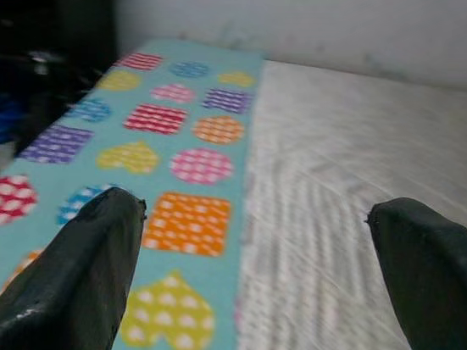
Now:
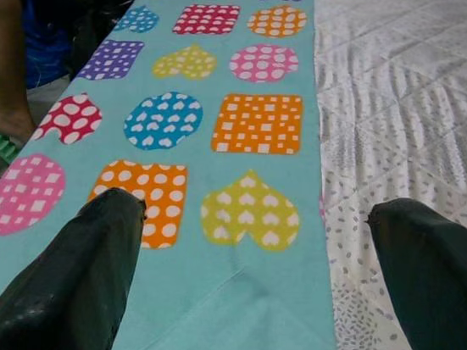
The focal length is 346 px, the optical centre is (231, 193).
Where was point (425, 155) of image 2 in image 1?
[331, 266]
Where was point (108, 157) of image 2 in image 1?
[34, 243]
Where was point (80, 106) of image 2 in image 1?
[16, 187]
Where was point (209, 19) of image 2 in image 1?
[158, 118]
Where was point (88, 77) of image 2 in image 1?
[30, 159]
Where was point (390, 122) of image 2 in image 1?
[304, 233]
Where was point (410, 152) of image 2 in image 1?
[319, 262]
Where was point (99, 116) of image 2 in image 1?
[33, 200]
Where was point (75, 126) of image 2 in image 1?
[5, 208]
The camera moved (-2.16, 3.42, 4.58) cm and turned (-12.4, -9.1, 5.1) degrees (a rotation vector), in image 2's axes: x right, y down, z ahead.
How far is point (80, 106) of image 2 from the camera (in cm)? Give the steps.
In image 1: (16, 187)
Lens distortion: small
Without the rotation = (16, 187) rotated by (12.4, 9.1, -5.1) degrees = (80, 130)
Shift in y = 130 - 106 = 24 px
Pixels from centre = 130 - 193 = -63 px
Depth = (focal length · move down - pixels from centre · move ahead) / shift = (346 · 3.42 - (-63) · 4.58) / 24 = (1183.32 - (-288.54)) / 24 = 1471.86 / 24 = 61.3 cm
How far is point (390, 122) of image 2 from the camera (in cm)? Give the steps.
In image 1: (304, 233)
Lens distortion: small
Without the rotation = (304, 233) rotated by (12.4, 9.1, -5.1) degrees = (364, 148)
Shift in x = 364 - 390 = -26 px
Pixels from centre = 364 - 231 = 133 px
Depth = (focal length · move right - pixels from centre · move ahead) / shift = (346 · (-2.16) - 133 · 4.58) / (-26) = (-747.36 - 609.14) / (-26) = -1356.5 / (-26) = 52.2 cm
